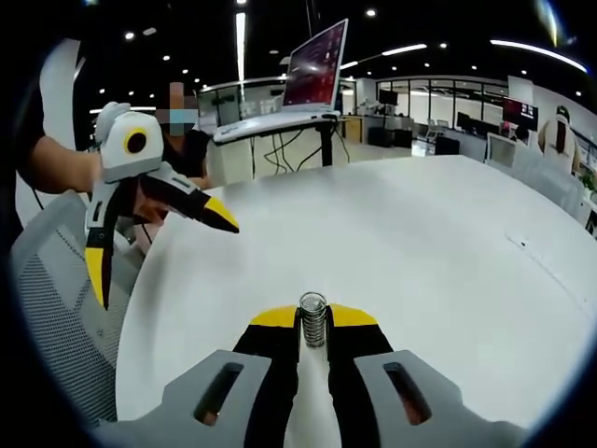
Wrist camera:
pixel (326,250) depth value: 24.1 cm
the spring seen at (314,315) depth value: 11.0 cm
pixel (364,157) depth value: 362.0 cm
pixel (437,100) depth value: 384.8 cm
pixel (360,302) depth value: 17.0 cm
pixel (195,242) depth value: 27.0 cm
